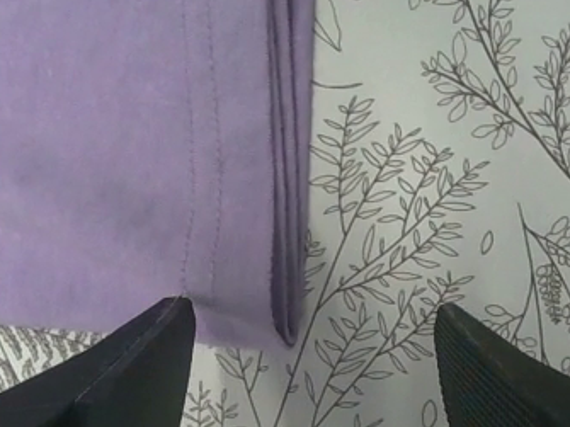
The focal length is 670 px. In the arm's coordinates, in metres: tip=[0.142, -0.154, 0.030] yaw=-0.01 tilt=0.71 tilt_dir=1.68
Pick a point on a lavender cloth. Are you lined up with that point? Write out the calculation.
Lavender cloth: pixel (50, 17)
Where the gripper would land if it went straight down: (318, 292)
Error right in the image ≈ -0.068 m
Error up in the image ≈ 0.067 m
Image right, in the arm's axes = (cos(yaw), sin(yaw)) = (cos(-0.01), sin(-0.01)) = (1.000, -0.010)
Image up, in the arm's axes = (-sin(yaw), cos(yaw)) = (0.010, 1.000)
Move = error right · image right + error up · image up = -0.068 · (1.000, -0.010) + 0.067 · (0.010, 1.000) = (-0.067, 0.068) m
Goal = tip + move = (0.142, -0.154) + (-0.067, 0.068) = (0.075, -0.086) m
Distance to move = √((-0.067)² + 0.068²) = 0.095 m
Lined up (within 0.02 m)? 0.095 ≥ 0.02, so no
